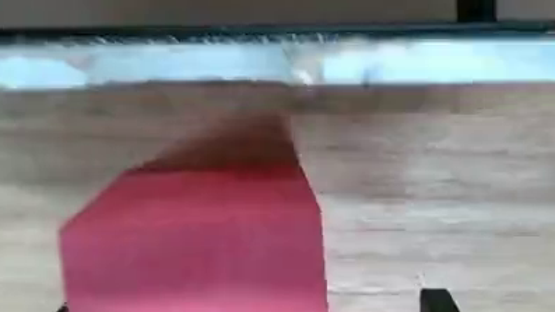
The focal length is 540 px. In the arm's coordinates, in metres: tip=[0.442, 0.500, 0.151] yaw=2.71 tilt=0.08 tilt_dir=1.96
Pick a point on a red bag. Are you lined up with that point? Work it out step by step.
Red bag: at (197, 290)
Spot straight below the gripper: (265, 292)
Offset right in the image ≈ -0.015 m
Offset up in the image ≈ 0.022 m
Image right, in the arm's axes = (cos(yaw), sin(yaw)) = (cos(2.71), sin(2.71)) = (-0.908, 0.418)
Image up, in the arm's axes = (-sin(yaw), cos(yaw)) = (-0.418, -0.908)
Move = offset right * image right + offset up * image up = -0.015 * (-0.908, 0.418) + 0.022 * (-0.418, -0.908) = (0.004, -0.026) m
New position = tip + move = (0.442, 0.500) + (0.004, -0.026) = (0.446, 0.474) m
Length of the move = sqrt(0.004^2 + (-0.026)^2) = 0.026 m
Lined up (within 0.02 m)? 0.026 >= 0.02, so no
